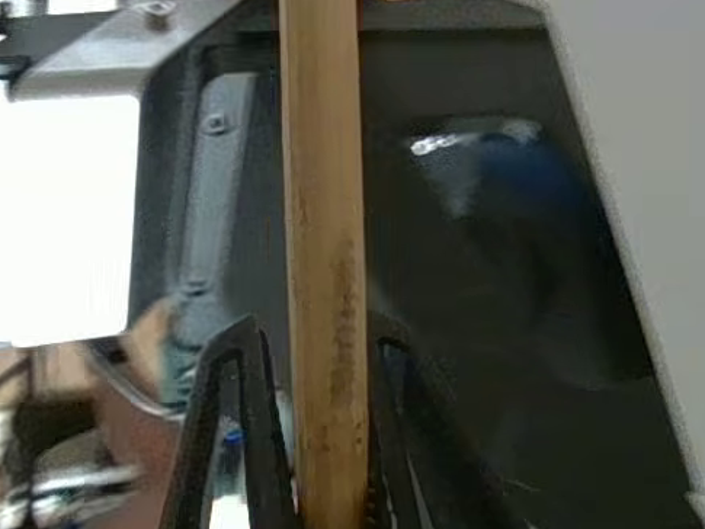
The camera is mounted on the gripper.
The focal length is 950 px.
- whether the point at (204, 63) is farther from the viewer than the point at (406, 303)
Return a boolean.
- True
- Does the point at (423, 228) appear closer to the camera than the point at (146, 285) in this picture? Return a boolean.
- True
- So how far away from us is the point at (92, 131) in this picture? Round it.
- 37cm
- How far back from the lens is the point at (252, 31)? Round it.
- 40cm
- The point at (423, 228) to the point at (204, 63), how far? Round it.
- 12cm
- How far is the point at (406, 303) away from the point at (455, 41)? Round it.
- 17cm
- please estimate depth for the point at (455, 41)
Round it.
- 43cm
